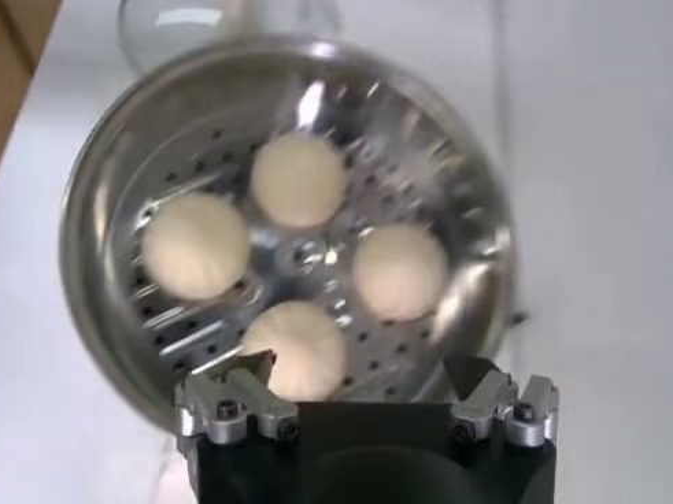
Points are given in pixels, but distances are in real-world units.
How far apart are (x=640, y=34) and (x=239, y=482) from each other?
0.708m

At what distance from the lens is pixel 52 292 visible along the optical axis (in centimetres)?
44.6

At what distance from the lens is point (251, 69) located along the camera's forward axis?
0.352m

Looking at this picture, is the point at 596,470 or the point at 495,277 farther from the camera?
the point at 596,470

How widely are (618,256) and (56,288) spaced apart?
600 millimetres

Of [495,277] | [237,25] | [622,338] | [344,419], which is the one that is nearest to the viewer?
[344,419]

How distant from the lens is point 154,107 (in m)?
0.327

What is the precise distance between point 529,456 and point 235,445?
0.095 meters

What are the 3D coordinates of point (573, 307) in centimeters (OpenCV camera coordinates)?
(26.2, 6.1, 49.5)

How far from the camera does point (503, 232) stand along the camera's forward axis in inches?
13.00

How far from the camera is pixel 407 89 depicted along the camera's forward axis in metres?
0.364

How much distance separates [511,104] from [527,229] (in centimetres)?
17.5

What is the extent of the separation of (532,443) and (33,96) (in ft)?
1.907

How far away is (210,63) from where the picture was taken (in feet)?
1.092

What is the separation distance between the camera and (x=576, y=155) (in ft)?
1.729

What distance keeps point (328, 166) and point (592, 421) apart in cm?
37.9

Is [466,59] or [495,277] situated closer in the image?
[495,277]

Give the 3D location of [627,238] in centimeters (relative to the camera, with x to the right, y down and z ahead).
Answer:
(32.9, -1.5, 50.7)

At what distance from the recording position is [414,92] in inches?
14.30

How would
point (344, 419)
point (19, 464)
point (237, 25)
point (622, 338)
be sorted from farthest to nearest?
1. point (237, 25)
2. point (622, 338)
3. point (19, 464)
4. point (344, 419)

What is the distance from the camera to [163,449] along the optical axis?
42.7cm

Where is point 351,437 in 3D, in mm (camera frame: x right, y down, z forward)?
(5, 62, 150)

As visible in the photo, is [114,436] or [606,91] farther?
[606,91]
